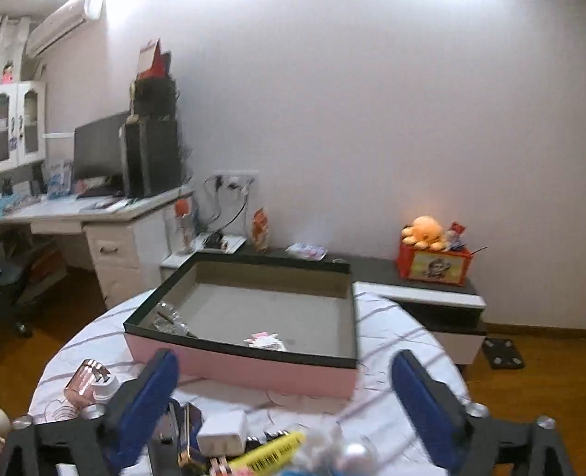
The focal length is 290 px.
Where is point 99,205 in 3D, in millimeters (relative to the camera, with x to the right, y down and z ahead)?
(-910, -185, 1129)

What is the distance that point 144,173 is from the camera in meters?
1.143

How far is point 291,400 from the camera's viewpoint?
0.895ft

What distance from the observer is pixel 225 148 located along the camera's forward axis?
1397 millimetres

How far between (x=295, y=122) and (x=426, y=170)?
65.8 cm

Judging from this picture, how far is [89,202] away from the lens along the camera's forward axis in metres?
1.242

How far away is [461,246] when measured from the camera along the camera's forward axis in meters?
1.206

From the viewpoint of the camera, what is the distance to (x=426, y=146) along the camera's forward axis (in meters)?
1.216

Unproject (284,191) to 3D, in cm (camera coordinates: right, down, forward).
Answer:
(-4.1, -23.1, 142.0)

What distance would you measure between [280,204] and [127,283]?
82.9 centimetres

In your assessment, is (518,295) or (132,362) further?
(518,295)

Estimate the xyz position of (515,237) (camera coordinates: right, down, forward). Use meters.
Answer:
(1.229, -0.052, 1.233)

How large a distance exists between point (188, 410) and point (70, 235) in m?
2.380

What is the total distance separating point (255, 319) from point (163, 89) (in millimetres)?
1253

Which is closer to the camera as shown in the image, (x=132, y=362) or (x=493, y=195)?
(x=132, y=362)

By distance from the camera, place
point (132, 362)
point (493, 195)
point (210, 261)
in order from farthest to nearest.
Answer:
point (493, 195)
point (210, 261)
point (132, 362)

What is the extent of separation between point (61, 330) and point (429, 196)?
226.6 cm

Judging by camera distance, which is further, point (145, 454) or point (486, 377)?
point (486, 377)

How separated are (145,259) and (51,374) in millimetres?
929

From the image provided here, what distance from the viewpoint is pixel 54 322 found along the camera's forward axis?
136.3cm

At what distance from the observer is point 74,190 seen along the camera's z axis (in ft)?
5.227

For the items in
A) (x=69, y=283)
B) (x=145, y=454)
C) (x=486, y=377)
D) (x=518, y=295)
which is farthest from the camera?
(x=69, y=283)

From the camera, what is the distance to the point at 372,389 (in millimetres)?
285
